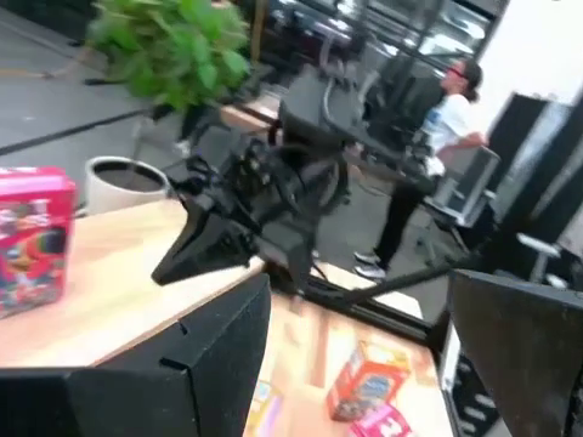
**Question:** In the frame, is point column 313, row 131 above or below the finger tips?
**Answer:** Above.

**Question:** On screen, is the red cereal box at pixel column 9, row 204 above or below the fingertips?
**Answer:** Above.

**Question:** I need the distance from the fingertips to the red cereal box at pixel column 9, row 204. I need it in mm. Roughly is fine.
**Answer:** Approx. 296 mm.

